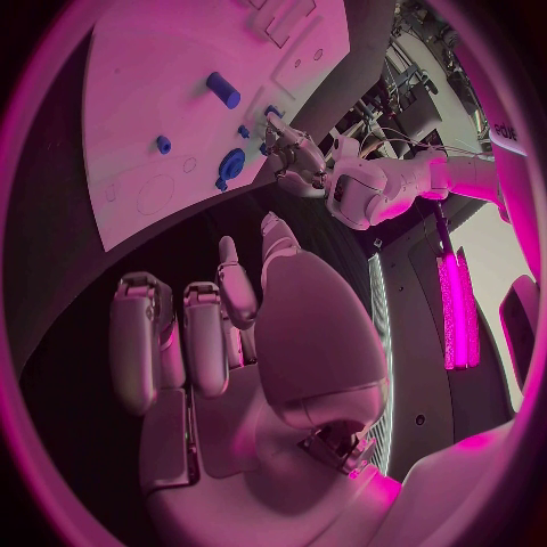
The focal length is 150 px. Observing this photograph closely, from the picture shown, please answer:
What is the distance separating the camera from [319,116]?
14.60 inches

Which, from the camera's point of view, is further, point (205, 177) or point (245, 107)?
point (205, 177)

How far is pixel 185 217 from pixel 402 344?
1.757m

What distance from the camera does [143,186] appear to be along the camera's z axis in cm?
14.1

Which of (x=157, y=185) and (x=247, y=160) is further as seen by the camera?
(x=247, y=160)

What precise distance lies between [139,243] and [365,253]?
2.848m

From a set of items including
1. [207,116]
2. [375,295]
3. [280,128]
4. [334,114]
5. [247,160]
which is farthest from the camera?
[375,295]

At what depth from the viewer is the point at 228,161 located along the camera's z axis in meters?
0.242

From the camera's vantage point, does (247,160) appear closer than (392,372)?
Yes

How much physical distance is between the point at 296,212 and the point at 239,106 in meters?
1.158

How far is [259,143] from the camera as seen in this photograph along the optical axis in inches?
11.28

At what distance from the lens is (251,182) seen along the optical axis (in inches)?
16.73

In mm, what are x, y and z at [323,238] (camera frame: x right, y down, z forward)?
(524, -268, 1428)

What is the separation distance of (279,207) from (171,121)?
3.458 feet

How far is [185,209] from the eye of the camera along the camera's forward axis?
0.267 meters

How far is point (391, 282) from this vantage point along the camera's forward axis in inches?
65.78

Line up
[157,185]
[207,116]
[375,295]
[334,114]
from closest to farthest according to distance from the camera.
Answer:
[207,116] < [157,185] < [334,114] < [375,295]

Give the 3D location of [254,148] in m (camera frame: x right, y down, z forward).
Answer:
(-0.032, -0.217, 0.292)

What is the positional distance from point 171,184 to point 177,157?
0.125 feet

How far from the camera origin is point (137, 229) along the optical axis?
180mm

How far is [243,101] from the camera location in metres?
0.165

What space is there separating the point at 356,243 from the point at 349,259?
731 millimetres

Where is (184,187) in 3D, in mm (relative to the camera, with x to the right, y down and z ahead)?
(-139, -112, 214)
